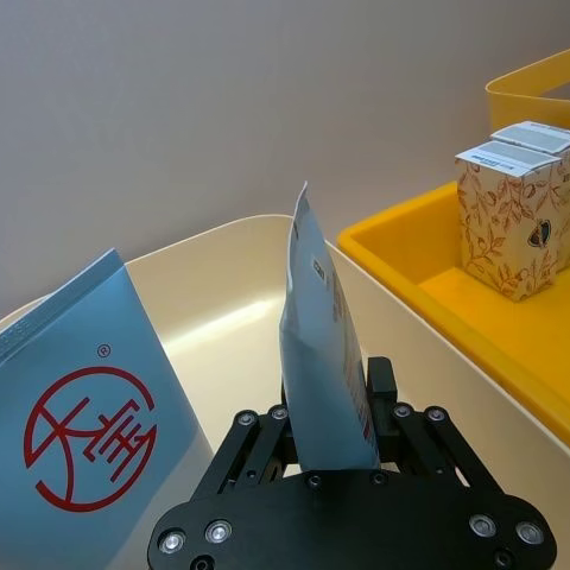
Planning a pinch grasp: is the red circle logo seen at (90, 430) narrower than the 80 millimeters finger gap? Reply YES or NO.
YES

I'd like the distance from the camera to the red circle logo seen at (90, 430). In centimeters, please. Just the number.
13.1

